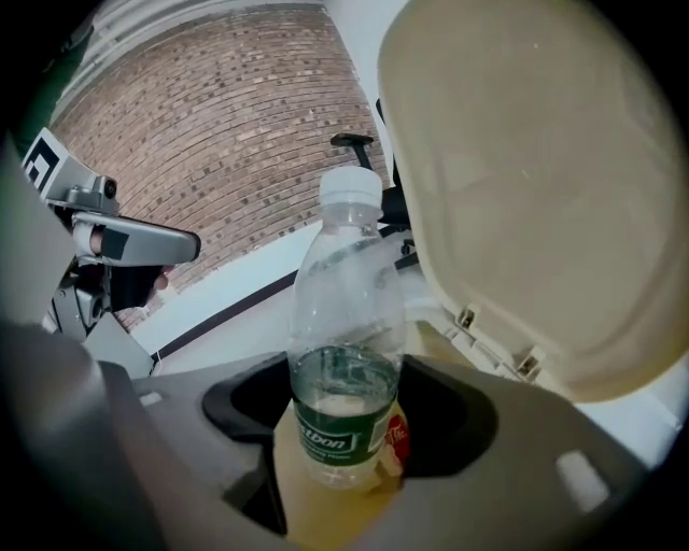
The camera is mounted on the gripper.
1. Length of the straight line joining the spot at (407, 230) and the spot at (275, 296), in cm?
126.6 centimetres.
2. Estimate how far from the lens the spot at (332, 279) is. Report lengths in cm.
8.1 centimetres.
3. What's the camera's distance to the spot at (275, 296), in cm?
115.1 centimetres.
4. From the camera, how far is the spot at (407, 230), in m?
1.416 metres.
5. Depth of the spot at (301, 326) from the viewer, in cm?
8.3 centimetres.
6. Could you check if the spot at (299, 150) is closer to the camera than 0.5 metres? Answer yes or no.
No.
